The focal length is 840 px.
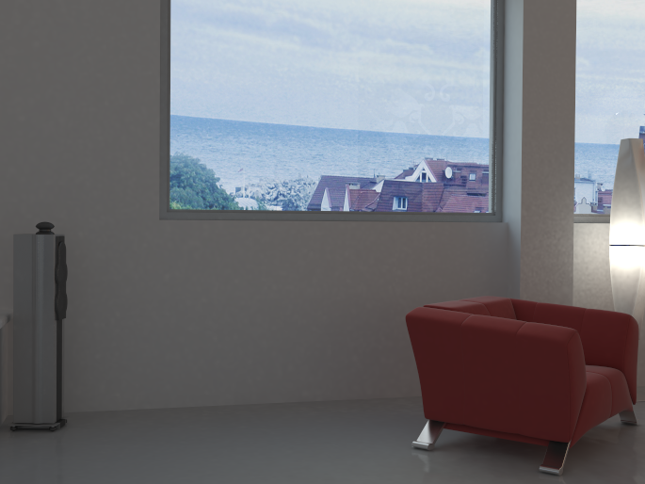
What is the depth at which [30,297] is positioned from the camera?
4.75 m

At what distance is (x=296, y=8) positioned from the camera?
561 centimetres

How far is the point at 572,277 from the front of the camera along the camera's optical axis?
18.9 ft

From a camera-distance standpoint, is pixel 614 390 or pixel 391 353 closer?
pixel 614 390

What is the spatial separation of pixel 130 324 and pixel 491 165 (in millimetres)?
2721

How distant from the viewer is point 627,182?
5.61 meters

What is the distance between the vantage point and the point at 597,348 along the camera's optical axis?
476cm

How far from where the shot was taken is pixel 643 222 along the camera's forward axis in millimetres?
5534

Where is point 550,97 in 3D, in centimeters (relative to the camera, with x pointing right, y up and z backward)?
(156, 99, -568)

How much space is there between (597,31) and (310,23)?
85.3 inches

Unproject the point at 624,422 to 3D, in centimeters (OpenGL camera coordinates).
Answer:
(181, -108, -496)

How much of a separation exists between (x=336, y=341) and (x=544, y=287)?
1.48 metres

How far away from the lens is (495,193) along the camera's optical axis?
234 inches

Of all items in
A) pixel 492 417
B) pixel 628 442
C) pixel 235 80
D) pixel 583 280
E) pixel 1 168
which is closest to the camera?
pixel 492 417

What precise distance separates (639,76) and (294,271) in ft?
9.89

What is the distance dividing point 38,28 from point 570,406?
3776 millimetres

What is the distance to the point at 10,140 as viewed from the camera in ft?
16.8

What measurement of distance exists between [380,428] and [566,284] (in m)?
1.80

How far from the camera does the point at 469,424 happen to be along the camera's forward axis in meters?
4.33

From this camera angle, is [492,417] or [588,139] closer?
[492,417]

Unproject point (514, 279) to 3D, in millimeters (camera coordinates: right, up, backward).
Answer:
(1330, -257, -5749)

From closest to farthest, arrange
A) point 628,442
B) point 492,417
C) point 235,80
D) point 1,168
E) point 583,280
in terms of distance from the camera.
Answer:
point 492,417 < point 628,442 < point 1,168 < point 235,80 < point 583,280

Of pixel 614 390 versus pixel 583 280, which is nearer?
pixel 614 390
